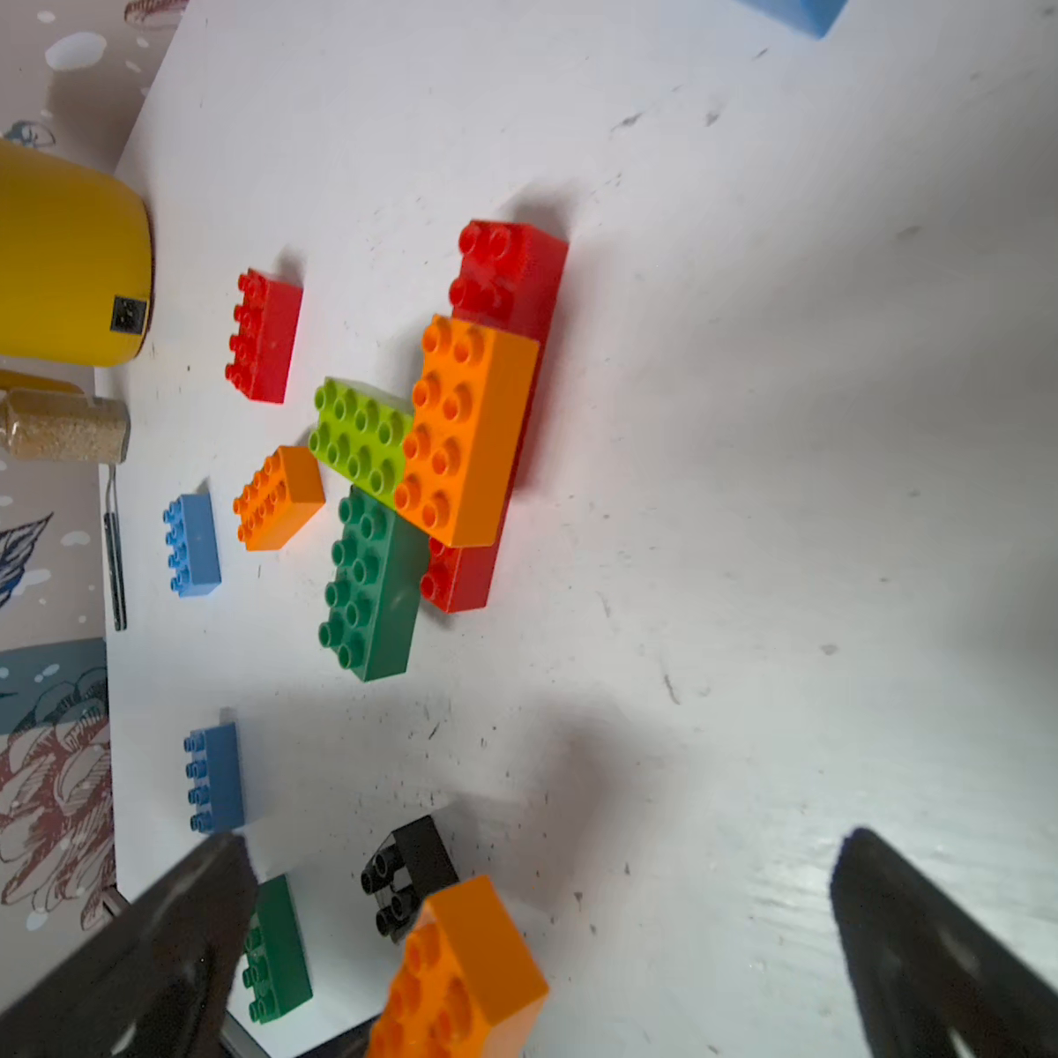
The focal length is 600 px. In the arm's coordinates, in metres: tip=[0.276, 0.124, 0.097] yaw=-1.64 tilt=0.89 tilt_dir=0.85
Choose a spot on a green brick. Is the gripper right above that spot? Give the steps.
Green brick: at (379, 553)
Where the gripper would land: (774, 738)
Error right in the image ~ -0.125 m
Error up in the image ~ 0.044 m
Image right, in the arm's axes = (cos(yaw), sin(yaw)) = (cos(-1.64), sin(-1.64)) = (-0.069, -0.998)
Image up, in the arm's axes = (-sin(yaw), cos(yaw)) = (0.998, -0.069)
Move = error right * image right + error up * image up = -0.125 * (-0.069, -0.998) + 0.044 * (0.998, -0.069) = (0.053, 0.122) m
Target = tip + move = (0.276, 0.124) + (0.053, 0.122) = (0.329, 0.246) m
Distance to move = sqrt(0.053**2 + 0.122**2) = 0.133 m
Lined up (within 0.02 m)? 0.133 >= 0.02, so no
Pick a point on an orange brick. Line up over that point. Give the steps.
Orange brick: at (479, 361)
Where the gripper would land: (774, 738)
Error right in the image ~ -0.068 m
Error up in the image ~ 0.098 m
Image right, in the arm's axes = (cos(yaw), sin(yaw)) = (cos(-1.64), sin(-1.64)) = (-0.069, -0.998)
Image up, in the arm's axes = (-sin(yaw), cos(yaw)) = (0.998, -0.069)
Move = error right * image right + error up * image up = -0.068 * (-0.069, -0.998) + 0.098 * (0.998, -0.069) = (0.102, 0.061) m
Target = tip + move = (0.276, 0.124) + (0.102, 0.061) = (0.378, 0.185) m
Distance to move = sqrt(0.102**2 + 0.061**2) = 0.119 m
Lined up to begin with (within 0.02 m)? 0.119 >= 0.02, so no
